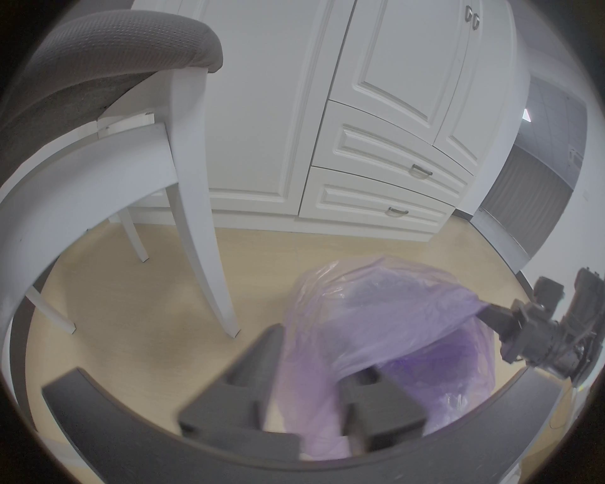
The point at [322, 114] is more remote from the camera than the point at [171, 163] by 272 mm.
The difference in camera distance, the point at [301, 177] minus the point at [201, 377], is 228 mm.
In camera coordinates, the point at [238, 201] has a depth of 480 mm.
Looking at the point at [310, 240] and the point at [403, 129], the one further back is the point at [310, 240].
A straight line from the point at [301, 177] to the point at [403, 129] would be 349 mm long.
The distance separating the point at [310, 240] and the point at [238, 201] is roughly 291 mm.
